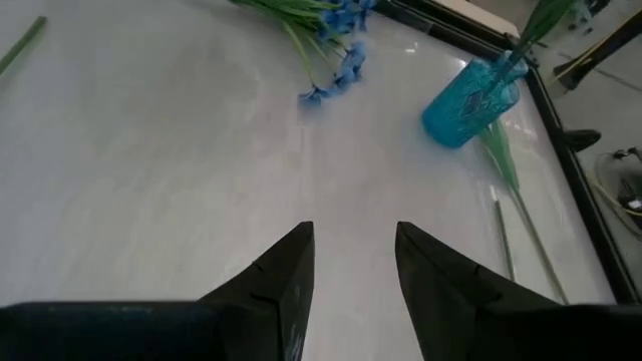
**Question:** To center the gripper on the green flower stem at pixel (16, 49), go left or right?
**Answer:** Left.

**Question:** I'm the arm. In my wrist camera, how far is the green flower stem at pixel (16, 49) above or below where I'm pointing, in cm?
**Answer:** Up 6 cm.

**Question:** How much more must the gripper move forward for its fingers to be level with the green flower stem at pixel (16, 49), in cm?
**Answer:** Around 16 cm.

